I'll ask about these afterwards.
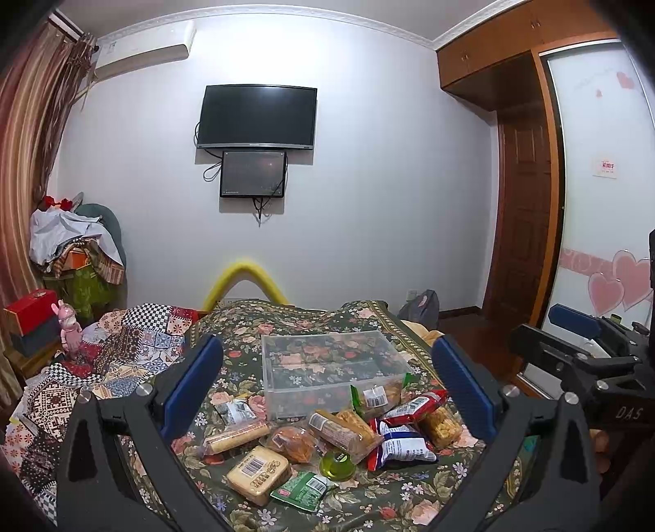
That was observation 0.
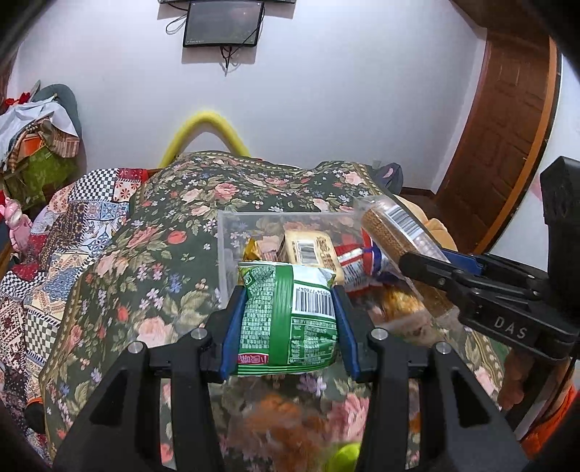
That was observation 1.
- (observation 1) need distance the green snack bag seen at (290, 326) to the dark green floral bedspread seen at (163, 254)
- 0.25 m.
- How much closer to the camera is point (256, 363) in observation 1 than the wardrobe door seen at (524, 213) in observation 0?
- 1.51 m.
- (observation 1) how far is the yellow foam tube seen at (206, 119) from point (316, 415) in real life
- 1.36 m.
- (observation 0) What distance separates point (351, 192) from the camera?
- 1.64 m.
